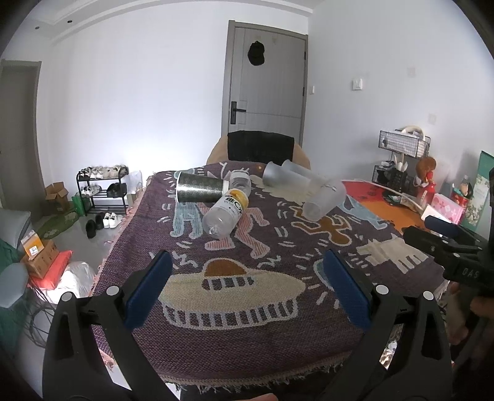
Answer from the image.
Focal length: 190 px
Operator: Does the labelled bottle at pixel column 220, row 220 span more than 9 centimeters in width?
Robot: No
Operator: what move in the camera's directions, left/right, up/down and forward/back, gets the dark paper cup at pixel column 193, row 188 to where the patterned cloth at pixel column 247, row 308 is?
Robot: Right 13.9 centimeters, then down 17.5 centimeters, then back 24.6 centimeters
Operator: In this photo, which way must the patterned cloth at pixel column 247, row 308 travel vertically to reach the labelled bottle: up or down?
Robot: Up
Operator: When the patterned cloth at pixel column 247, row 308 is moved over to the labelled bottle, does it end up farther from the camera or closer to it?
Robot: Farther
